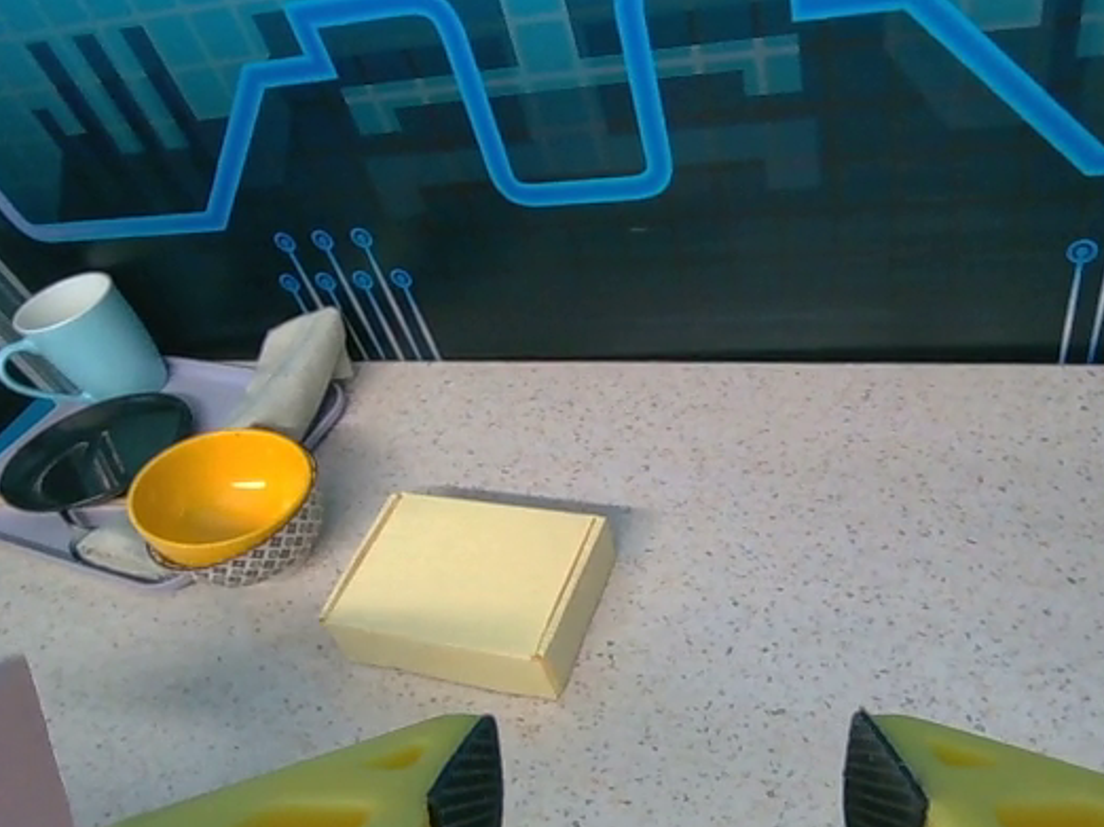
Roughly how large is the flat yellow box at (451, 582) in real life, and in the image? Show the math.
Actual size: about 15.6 cm
Endpoints: (352, 563), (593, 611)
Size in pixels = sqrt((593 - 352)^2 + (611 - 563)^2) = 246 px
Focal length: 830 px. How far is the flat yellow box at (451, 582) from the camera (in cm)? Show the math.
Distance = focal length * actual size / size in pixels = 830 * 15.6 / 246 = 52.6 cm
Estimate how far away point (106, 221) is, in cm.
69.7
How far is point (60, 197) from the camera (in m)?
0.688
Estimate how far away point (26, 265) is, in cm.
76.0
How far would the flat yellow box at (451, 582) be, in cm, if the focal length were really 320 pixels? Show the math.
Distance = focal length * actual size / size in pixels = 320 * 15.6 / 246 = 20.3 cm
